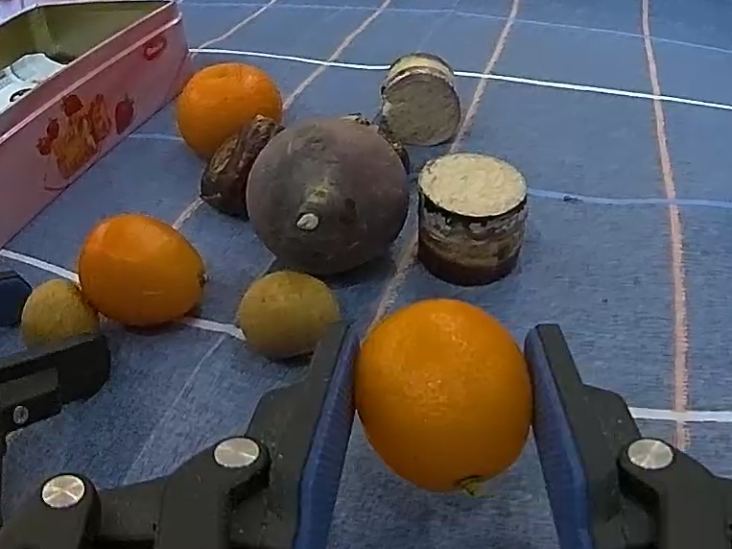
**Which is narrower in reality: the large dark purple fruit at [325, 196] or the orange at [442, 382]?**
the orange

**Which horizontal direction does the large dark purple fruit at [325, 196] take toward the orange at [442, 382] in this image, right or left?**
right

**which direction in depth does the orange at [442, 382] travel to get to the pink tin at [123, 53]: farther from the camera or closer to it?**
farther

